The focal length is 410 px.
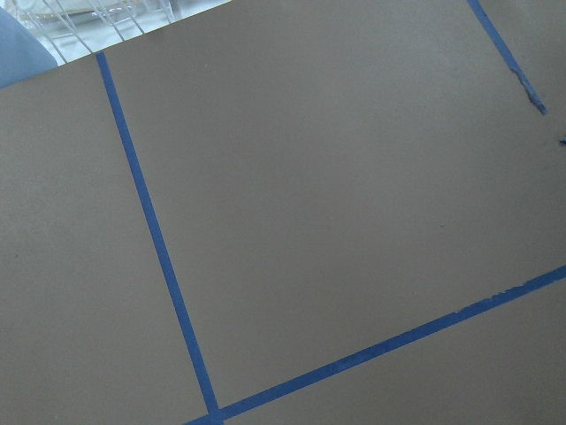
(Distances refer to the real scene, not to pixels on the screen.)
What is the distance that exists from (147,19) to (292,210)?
1.154 ft

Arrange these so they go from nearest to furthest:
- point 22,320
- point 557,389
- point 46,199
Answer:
1. point 557,389
2. point 22,320
3. point 46,199

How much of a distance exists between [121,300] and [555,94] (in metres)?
0.479

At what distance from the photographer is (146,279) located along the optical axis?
0.397 meters

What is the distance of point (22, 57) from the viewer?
0.452m

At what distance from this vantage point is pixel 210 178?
1.370 ft

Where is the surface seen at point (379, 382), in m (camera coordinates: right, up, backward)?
(0.085, -0.148, -0.364)

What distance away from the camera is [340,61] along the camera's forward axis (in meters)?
0.439

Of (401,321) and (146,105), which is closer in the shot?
(401,321)

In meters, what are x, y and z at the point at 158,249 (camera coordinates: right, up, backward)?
(-0.122, -0.034, -0.404)

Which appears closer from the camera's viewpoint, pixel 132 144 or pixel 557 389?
pixel 557 389

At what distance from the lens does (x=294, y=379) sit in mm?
369

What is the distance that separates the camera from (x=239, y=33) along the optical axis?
0.455 metres

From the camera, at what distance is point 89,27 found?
54.9 cm

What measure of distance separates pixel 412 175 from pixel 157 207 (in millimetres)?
255

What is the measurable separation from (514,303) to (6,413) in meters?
0.475

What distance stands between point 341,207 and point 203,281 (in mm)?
151

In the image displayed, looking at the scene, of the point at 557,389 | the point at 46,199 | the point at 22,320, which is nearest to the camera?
the point at 557,389

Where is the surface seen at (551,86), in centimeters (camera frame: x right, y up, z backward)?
(27.5, 13.2, -42.0)

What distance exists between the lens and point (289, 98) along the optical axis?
43.3cm

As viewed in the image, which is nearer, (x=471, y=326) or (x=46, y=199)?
(x=471, y=326)

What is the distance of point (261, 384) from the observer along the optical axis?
369mm

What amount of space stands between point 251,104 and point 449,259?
0.251 meters
